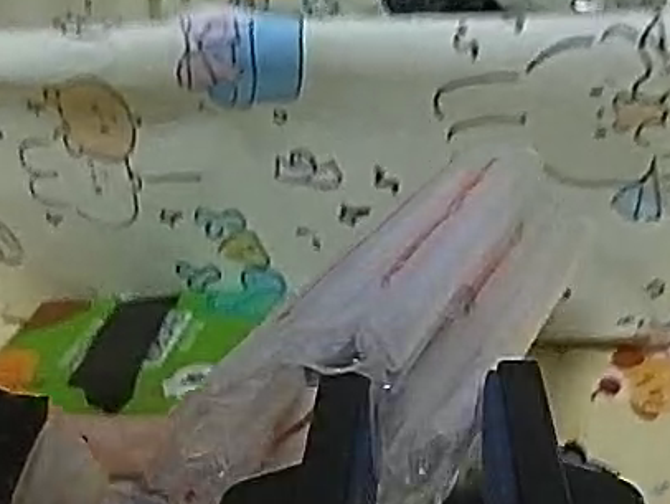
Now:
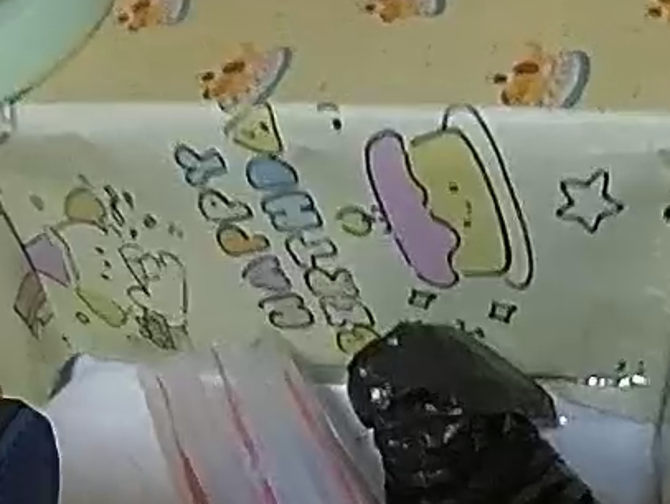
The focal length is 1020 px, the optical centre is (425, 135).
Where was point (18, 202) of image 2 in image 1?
out of view
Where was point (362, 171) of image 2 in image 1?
out of view
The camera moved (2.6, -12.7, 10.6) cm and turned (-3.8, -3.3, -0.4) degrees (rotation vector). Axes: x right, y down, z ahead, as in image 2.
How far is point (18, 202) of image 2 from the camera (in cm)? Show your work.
In image 1: out of view, so can't triangulate
Estimated depth: about 24.3 cm
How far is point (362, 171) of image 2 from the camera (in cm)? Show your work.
In image 1: out of view, so can't triangulate
Estimated depth: about 21.8 cm
